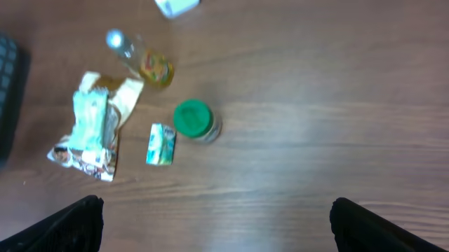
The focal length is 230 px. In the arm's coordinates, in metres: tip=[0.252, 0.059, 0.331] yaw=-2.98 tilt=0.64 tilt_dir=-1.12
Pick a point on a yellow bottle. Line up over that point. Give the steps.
Yellow bottle: at (144, 59)
Where the gripper would land: (261, 177)
Gap right in the picture ≈ -0.194 m
Gap up in the picture ≈ 0.203 m
Picture right, in the arm's axes = (cos(yaw), sin(yaw)) = (cos(-2.98), sin(-2.98)) = (-0.987, -0.161)
Picture up, in the arm's axes = (-sin(yaw), cos(yaw)) = (0.161, -0.987)
Move = gap right × picture right + gap up × picture up = -0.194 × (-0.987, -0.161) + 0.203 × (0.161, -0.987) = (0.224, -0.169) m
New position = tip + move = (0.252, 0.059) + (0.224, -0.169) = (0.476, -0.110) m
Distance to move = √(0.224² + (-0.169)²) = 0.281 m
Lined up before moving (within 0.02 m)? 0.281 ≥ 0.02, so no
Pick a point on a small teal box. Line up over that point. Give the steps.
Small teal box: at (161, 143)
Where the gripper would land: (261, 177)
Gap right in the picture ≈ -0.182 m
Gap up in the picture ≈ 0.061 m
Picture right, in the arm's axes = (cos(yaw), sin(yaw)) = (cos(-2.98), sin(-2.98)) = (-0.987, -0.161)
Picture up, in the arm's axes = (-sin(yaw), cos(yaw)) = (0.161, -0.987)
Move = gap right × picture right + gap up × picture up = -0.182 × (-0.987, -0.161) + 0.061 × (0.161, -0.987) = (0.189, -0.031) m
New position = tip + move = (0.252, 0.059) + (0.189, -0.031) = (0.441, 0.028) m
Distance to move = √(0.189² + (-0.031)²) = 0.192 m
Lined up before moving (within 0.02 m)? 0.192 ≥ 0.02, so no
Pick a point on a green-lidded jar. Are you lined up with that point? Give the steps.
Green-lidded jar: at (195, 120)
Where the gripper would land: (261, 177)
Gap right in the picture ≈ -0.103 m
Gap up in the picture ≈ 0.094 m
Picture right, in the arm's axes = (cos(yaw), sin(yaw)) = (cos(-2.98), sin(-2.98)) = (-0.987, -0.161)
Picture up, in the arm's axes = (-sin(yaw), cos(yaw)) = (0.161, -0.987)
Move = gap right × picture right + gap up × picture up = -0.103 × (-0.987, -0.161) + 0.094 × (0.161, -0.987) = (0.117, -0.076) m
New position = tip + move = (0.252, 0.059) + (0.117, -0.076) = (0.369, -0.017) m
Distance to move = √(0.117² + (-0.076)²) = 0.140 m
Lined up (within 0.02 m)? 0.140 ≥ 0.02, so no
